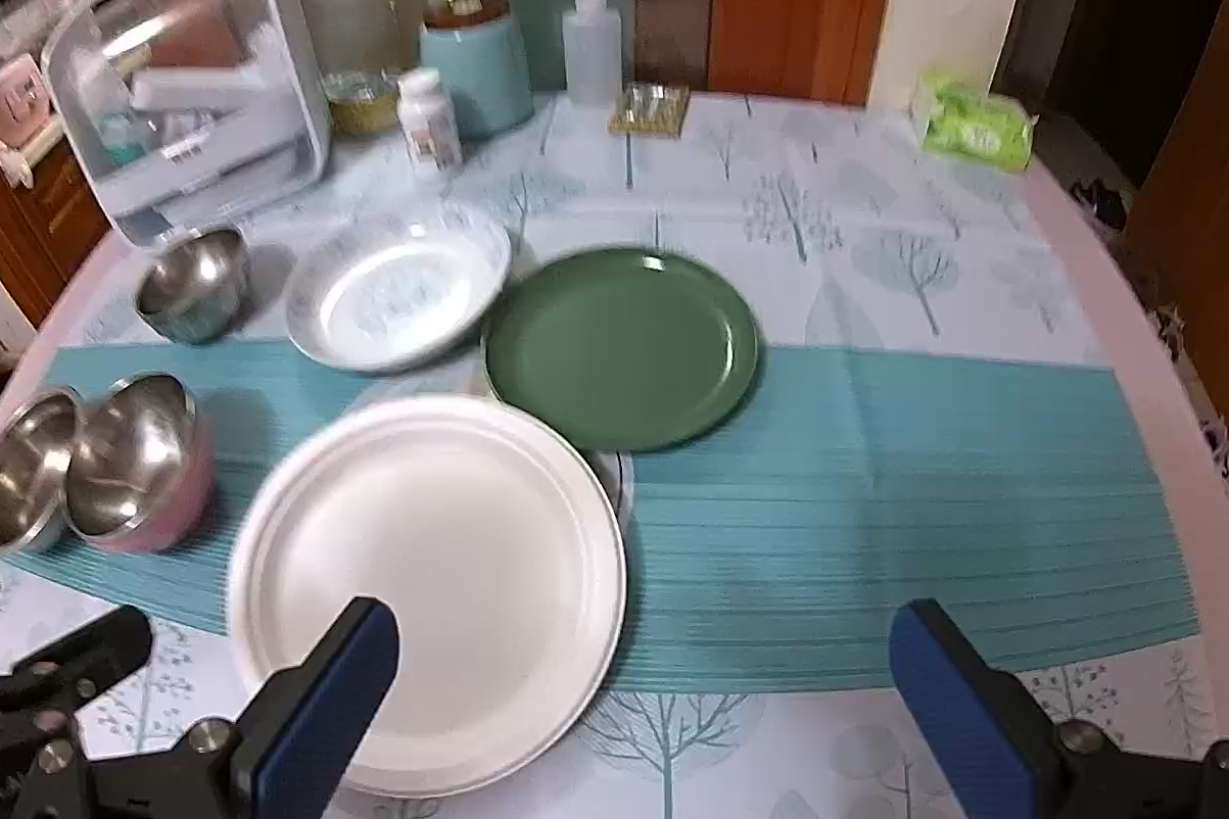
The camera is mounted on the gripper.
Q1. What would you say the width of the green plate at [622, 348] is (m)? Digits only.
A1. 0.182

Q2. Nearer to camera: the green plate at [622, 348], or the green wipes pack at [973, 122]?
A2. green plate

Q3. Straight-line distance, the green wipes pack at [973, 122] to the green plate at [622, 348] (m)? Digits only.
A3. 0.498

